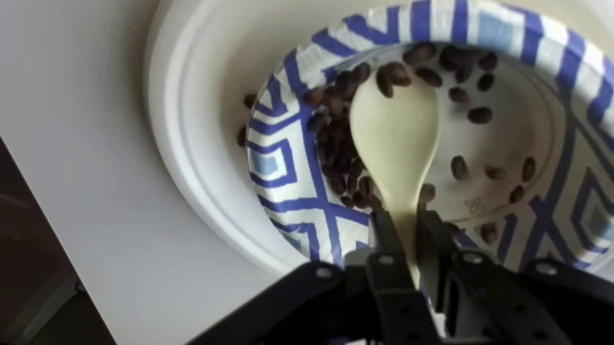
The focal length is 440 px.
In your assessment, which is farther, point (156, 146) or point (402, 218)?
point (156, 146)

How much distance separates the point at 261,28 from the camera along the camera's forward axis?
0.182 meters

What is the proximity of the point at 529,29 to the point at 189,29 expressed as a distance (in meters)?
0.126

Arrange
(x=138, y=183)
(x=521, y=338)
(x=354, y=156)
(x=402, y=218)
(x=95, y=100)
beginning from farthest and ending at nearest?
(x=138, y=183) > (x=95, y=100) > (x=354, y=156) > (x=402, y=218) > (x=521, y=338)

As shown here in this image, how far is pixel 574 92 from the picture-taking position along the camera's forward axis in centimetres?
13.3

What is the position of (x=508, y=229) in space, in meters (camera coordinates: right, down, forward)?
(0.089, 0.025, 0.192)

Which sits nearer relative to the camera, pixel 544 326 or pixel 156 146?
pixel 544 326

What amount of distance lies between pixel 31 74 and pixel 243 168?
0.395ft

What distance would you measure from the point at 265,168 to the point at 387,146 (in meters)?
0.052

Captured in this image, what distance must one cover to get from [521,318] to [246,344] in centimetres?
5.8

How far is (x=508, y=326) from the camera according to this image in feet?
0.291

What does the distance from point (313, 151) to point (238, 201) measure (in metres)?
0.081

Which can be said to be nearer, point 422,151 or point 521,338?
point 521,338

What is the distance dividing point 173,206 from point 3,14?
13.4 cm

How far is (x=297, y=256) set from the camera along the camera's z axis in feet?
0.910

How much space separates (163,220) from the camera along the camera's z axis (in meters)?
0.307

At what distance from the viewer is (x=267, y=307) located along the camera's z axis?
105 mm

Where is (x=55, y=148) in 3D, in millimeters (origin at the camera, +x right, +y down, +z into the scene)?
(-155, -15, 283)

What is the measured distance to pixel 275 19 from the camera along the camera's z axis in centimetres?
17.8

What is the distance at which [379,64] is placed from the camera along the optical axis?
6.87 inches

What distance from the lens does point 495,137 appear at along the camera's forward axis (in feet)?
0.613

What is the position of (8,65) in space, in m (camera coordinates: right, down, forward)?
(-0.156, -0.056, 0.242)

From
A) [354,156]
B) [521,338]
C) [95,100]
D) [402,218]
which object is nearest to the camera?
[521,338]
